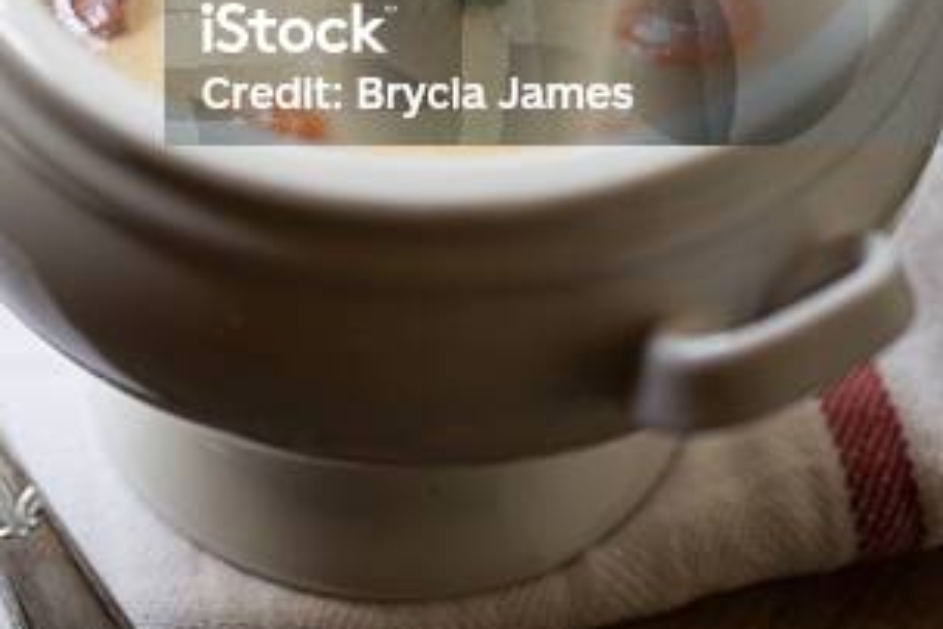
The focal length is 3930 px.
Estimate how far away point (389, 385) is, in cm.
40.4
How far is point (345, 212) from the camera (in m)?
0.40
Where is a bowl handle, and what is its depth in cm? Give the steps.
Location: (777, 348)
Endpoints: (637, 416), (907, 286)
Apparent size = √((907 − 637)² + (416 − 286)²) = 300 px
True size ≈ 3.1 cm
Distance = focal length × true size ÷ apparent size = 3930 × 3.1 ÷ 300 = 40.6 cm
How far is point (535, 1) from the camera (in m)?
0.43
